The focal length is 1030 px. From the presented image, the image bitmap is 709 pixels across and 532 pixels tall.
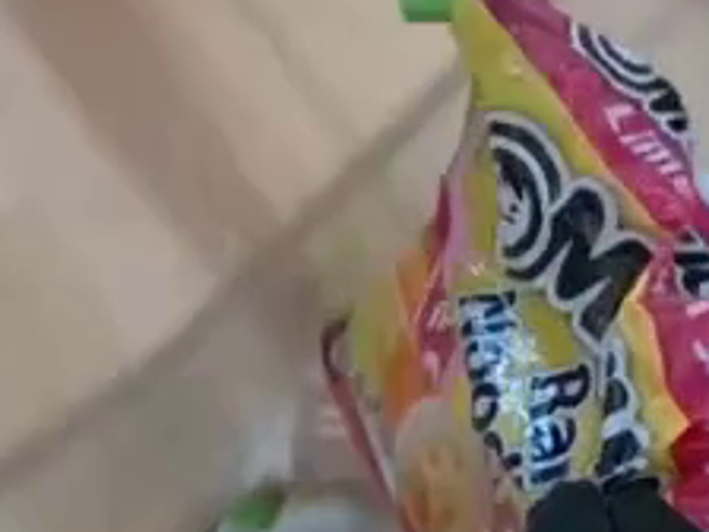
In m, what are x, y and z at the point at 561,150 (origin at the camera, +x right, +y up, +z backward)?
(0.027, 0.015, -0.132)

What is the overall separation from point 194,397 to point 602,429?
0.524ft

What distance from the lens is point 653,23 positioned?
258 millimetres

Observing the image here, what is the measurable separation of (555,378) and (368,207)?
0.142 m

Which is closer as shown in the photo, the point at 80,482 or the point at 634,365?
the point at 634,365

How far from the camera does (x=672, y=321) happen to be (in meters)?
0.120

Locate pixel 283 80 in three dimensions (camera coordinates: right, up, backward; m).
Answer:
(-0.016, 0.046, -0.267)

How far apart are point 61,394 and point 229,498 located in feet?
0.160

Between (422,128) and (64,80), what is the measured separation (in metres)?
0.090

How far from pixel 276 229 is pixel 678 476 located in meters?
0.164

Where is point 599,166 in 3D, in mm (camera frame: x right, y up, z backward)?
(32, 13, -130)

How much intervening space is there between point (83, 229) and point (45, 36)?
0.161 ft

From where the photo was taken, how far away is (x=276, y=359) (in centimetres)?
26.1

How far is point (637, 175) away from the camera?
0.421 feet

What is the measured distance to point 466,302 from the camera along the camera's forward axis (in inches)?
5.35

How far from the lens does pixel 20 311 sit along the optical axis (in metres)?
0.269

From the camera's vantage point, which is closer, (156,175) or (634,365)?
(634,365)

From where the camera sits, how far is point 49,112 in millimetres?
273

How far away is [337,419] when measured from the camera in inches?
10.18

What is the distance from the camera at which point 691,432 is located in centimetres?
11.5
